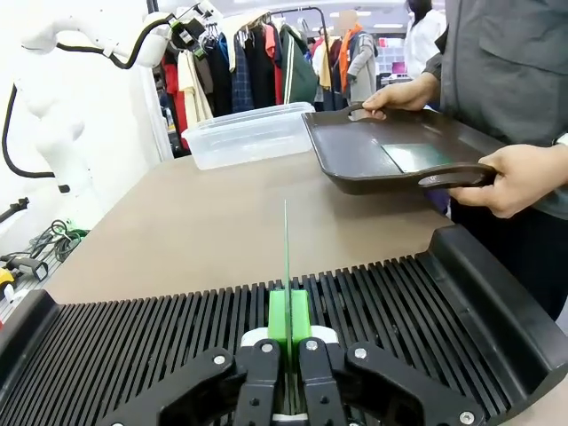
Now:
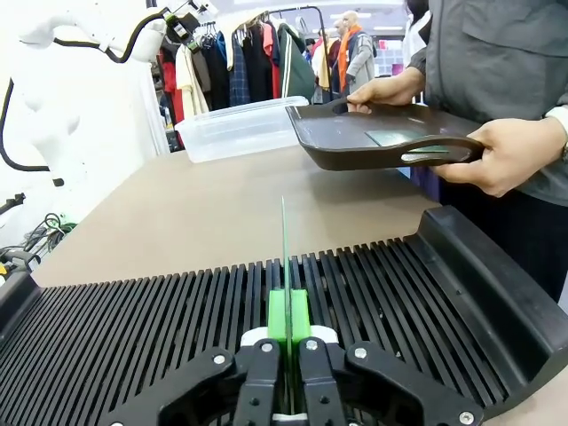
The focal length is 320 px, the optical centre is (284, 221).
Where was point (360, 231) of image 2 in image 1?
[374, 248]
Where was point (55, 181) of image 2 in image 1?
[60, 187]
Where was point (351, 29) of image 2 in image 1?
[351, 29]
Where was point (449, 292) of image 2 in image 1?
[458, 309]
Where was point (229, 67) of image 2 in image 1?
[231, 69]
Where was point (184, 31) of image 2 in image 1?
[189, 37]
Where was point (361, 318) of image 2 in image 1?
[378, 334]
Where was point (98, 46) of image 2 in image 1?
[102, 51]
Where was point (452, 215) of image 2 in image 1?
[461, 235]
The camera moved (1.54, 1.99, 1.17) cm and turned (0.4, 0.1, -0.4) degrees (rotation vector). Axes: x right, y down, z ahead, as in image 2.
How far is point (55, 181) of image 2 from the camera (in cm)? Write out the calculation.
Same point in image 1: (60, 187)
Lens distortion: too large to triangulate
Estimated depth ≈ 78.0 cm
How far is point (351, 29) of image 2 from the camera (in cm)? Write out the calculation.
Same point in image 1: (351, 29)
Lens distortion: too large to triangulate
Estimated depth ≈ 278.3 cm
